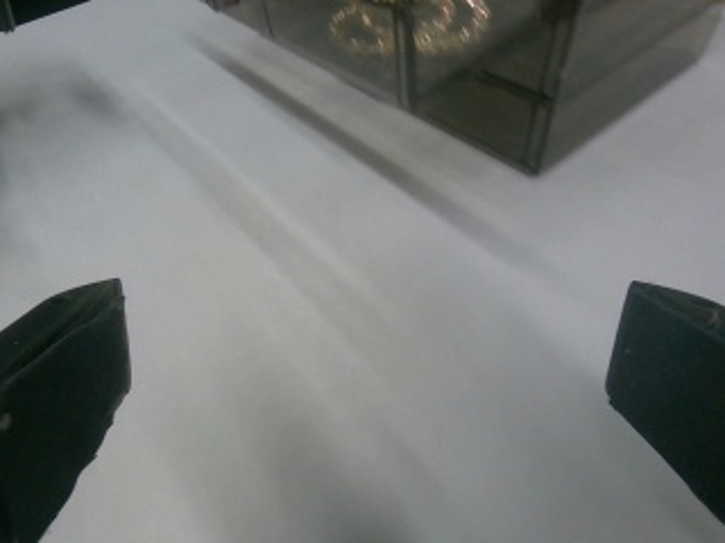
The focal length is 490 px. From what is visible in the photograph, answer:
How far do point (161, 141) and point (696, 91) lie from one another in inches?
11.10

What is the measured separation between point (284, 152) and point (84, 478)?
0.570ft

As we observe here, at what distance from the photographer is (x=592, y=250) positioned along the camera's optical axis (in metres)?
0.201

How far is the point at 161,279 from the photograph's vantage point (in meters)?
0.206

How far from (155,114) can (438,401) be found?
0.798 feet

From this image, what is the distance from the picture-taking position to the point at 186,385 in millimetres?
173

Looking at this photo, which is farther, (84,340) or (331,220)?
(331,220)

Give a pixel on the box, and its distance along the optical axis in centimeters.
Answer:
(517,69), 20.0 centimeters

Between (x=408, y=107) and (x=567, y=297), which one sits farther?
(x=567, y=297)

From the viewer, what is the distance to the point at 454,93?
23.6cm

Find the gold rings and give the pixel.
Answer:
(440,28)

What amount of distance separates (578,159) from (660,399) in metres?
0.177

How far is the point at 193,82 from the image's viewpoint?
1.026 ft

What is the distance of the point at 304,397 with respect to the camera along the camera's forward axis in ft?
0.549

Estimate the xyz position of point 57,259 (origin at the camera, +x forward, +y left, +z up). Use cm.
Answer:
(21.8, 14.3, 0.6)

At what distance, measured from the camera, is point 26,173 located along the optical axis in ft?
0.865

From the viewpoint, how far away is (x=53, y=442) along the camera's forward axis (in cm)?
6.3

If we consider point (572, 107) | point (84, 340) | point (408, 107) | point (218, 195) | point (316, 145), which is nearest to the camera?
point (84, 340)

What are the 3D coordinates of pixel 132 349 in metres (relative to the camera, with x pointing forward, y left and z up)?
(0.184, 0.090, -0.030)
